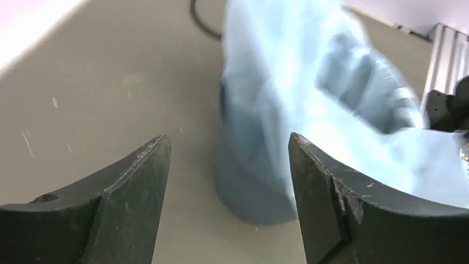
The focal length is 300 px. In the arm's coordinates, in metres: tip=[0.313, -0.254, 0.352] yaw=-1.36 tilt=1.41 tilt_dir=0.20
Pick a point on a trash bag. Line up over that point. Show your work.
Trash bag: pixel (305, 73)
Spot straight below the gripper: (206, 236)
Error right in the image ~ 0.058 m
Error up in the image ~ 0.068 m
Image right, in the arm's axes = (cos(yaw), sin(yaw)) = (cos(-1.36), sin(-1.36)) = (0.209, -0.978)
Image up, in the arm's axes = (-sin(yaw), cos(yaw)) = (0.978, 0.209)
Move = error right * image right + error up * image up = 0.058 * (0.209, -0.978) + 0.068 * (0.978, 0.209) = (0.079, -0.043) m
Goal = tip + move = (0.313, -0.254) + (0.079, -0.043) = (0.392, -0.297) m
Distance to move = sqrt(0.079**2 + (-0.043)**2) = 0.090 m
Lined up before moving (within 0.02 m)? 0.090 >= 0.02, so no
